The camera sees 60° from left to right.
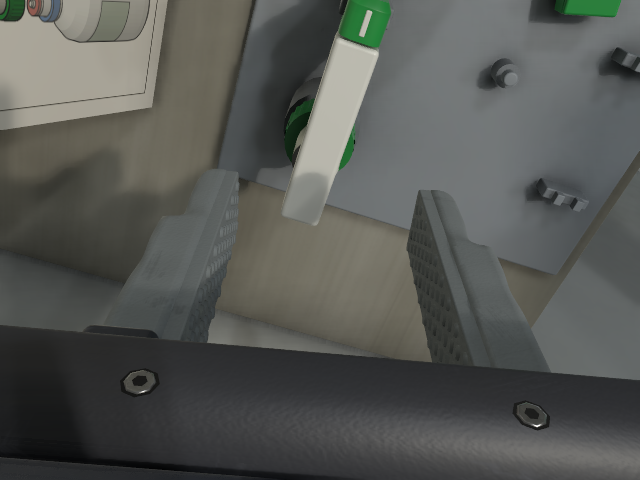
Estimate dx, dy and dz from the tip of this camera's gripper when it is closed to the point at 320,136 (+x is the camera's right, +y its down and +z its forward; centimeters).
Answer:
(-0.1, -3.2, 5.4)

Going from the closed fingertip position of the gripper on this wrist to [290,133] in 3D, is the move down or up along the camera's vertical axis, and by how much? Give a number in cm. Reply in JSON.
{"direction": "up", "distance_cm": 4.1}

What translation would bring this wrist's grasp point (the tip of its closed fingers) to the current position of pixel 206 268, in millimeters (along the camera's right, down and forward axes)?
(-26, 15, -47)

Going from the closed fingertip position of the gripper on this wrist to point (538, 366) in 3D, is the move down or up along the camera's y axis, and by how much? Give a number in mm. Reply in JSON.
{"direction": "down", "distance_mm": 31}

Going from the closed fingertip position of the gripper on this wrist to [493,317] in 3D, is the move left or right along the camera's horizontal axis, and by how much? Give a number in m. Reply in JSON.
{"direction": "right", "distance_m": 0.033}

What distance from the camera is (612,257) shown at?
68.1 centimetres

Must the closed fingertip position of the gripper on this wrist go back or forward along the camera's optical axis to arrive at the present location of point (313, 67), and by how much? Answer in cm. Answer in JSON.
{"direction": "forward", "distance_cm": 12.6}

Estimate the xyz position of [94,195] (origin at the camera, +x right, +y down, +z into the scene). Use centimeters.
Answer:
(-14.2, -2.8, 34.7)

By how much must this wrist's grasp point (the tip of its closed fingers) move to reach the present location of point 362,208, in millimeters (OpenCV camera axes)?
(24, -10, 167)

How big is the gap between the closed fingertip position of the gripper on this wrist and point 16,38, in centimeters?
15.9

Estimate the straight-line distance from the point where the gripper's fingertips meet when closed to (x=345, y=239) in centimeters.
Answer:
18.9

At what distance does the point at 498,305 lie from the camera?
0.371 feet

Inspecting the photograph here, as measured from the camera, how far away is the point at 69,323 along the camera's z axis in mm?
340

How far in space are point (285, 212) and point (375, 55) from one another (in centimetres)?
7.4

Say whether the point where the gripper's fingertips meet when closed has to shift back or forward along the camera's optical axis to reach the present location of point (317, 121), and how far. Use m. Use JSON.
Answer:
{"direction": "forward", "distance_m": 0.050}

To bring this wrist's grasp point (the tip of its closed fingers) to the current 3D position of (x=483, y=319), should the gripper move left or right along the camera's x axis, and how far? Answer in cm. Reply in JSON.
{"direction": "right", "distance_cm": 3.0}

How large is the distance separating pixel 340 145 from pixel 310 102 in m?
0.053

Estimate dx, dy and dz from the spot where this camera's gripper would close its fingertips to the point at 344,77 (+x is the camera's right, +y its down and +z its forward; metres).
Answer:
(0.007, -0.051, 0.041)

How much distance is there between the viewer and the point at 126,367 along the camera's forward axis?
72 millimetres

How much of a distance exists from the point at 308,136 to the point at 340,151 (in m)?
0.014
